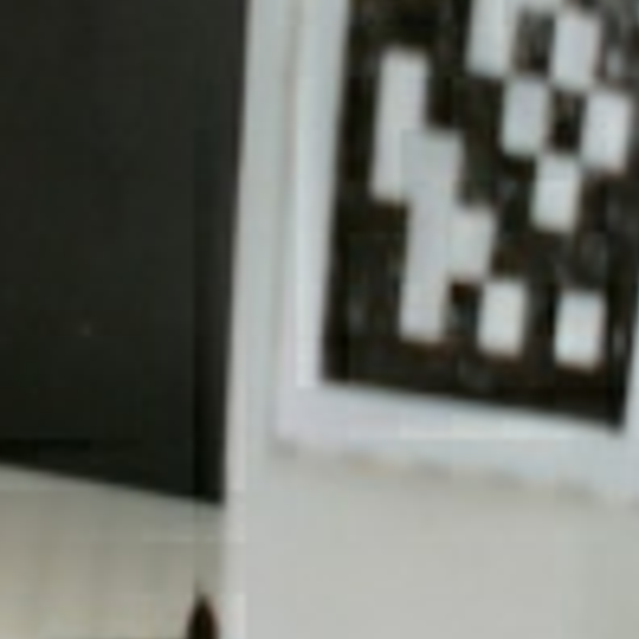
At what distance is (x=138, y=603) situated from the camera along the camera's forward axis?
0.605ft

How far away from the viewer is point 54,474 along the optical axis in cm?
19.8

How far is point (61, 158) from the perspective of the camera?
182 millimetres

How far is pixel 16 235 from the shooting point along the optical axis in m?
0.185

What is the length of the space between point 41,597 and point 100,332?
29 mm

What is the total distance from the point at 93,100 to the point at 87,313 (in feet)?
0.078

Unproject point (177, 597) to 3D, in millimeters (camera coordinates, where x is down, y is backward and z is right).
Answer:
(28, -187, -25)

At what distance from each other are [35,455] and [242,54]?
5.9cm

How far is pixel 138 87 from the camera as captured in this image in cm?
18.0

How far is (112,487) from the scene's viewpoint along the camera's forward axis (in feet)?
0.656

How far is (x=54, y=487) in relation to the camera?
0.197 meters

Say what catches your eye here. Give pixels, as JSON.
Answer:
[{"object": "black-and-white tag", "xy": [513, 138]}]

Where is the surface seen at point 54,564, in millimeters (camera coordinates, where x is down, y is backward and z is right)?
(24, -185, -47)

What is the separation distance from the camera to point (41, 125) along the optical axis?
0.590ft
